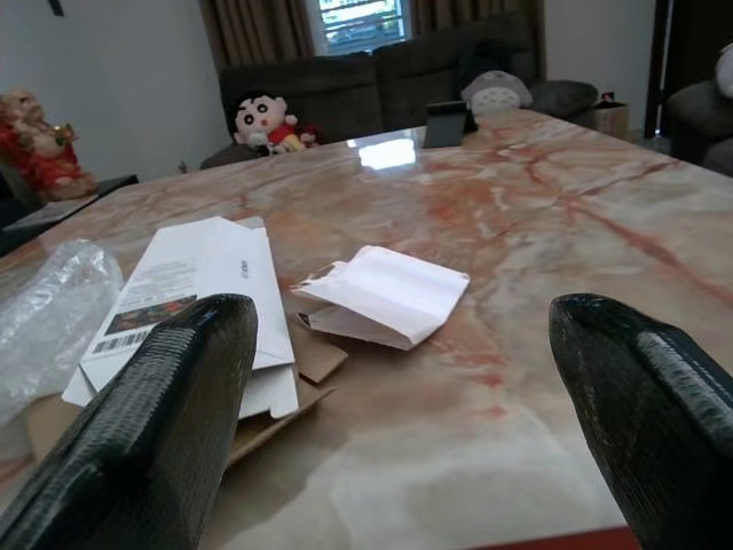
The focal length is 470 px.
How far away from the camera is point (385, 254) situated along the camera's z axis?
370 mm

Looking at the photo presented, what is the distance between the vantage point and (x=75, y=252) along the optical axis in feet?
1.038

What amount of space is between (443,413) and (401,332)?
0.053 meters

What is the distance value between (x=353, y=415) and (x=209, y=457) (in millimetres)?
183

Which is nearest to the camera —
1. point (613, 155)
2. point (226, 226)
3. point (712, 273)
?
point (712, 273)

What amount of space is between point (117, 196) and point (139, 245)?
39.2 cm

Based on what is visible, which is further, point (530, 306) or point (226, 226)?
point (226, 226)

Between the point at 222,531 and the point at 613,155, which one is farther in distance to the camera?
the point at 613,155

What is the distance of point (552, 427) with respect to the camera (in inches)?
8.62

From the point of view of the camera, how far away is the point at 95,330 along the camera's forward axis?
11.64 inches

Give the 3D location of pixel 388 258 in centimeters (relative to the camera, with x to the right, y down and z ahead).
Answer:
(1.6, -1.2, 36.5)

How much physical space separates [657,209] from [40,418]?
1.591 feet

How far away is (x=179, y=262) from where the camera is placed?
1.211 feet

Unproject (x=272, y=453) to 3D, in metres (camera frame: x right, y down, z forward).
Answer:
(-0.049, 0.091, 0.236)

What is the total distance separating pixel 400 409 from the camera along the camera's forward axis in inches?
9.74

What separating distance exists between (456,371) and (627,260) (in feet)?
0.563

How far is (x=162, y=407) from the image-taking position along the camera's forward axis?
0.060m

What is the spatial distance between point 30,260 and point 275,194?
1.126 feet

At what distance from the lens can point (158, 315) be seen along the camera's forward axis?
0.282m

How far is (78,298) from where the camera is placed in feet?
0.972

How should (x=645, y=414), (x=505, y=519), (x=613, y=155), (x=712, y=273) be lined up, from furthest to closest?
(x=613, y=155)
(x=712, y=273)
(x=505, y=519)
(x=645, y=414)

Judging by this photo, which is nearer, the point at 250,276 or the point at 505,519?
the point at 505,519

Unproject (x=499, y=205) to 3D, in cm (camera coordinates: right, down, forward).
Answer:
(13.5, -7.0, 48.1)
